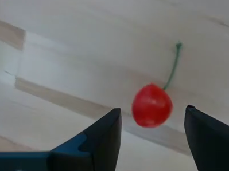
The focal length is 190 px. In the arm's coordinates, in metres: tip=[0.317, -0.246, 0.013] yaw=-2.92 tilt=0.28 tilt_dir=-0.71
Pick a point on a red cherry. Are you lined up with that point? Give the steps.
Red cherry: at (151, 105)
Going straight down, the gripper lands at: (151, 115)
Error right in the image ~ 0.000 m
Error up in the image ~ 0.007 m
Image right, in the arm's axes = (cos(yaw), sin(yaw)) = (cos(-2.92), sin(-2.92)) = (-0.976, -0.220)
Image up, in the arm's axes = (-sin(yaw), cos(yaw)) = (0.220, -0.976)
Move = error right * image right + error up * image up = 0.000 * (-0.976, -0.220) + 0.007 * (0.220, -0.976) = (0.002, -0.007) m
Target = tip + move = (0.317, -0.246) + (0.002, -0.007) = (0.319, -0.253) m
Distance to move = sqrt(0.002**2 + (-0.007)**2) = 0.007 m
Lined up (within 0.02 m)? 0.007 < 0.02, so yes
